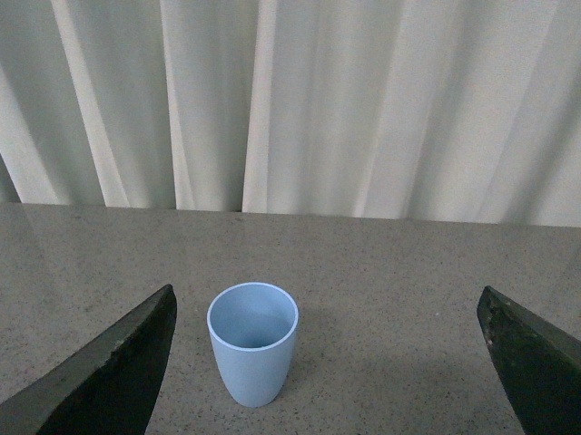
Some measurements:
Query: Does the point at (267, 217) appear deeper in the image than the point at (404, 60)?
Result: Yes
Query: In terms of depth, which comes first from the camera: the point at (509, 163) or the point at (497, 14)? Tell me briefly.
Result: The point at (497, 14) is closer to the camera.
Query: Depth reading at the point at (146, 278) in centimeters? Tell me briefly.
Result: That's 50.0 centimeters.
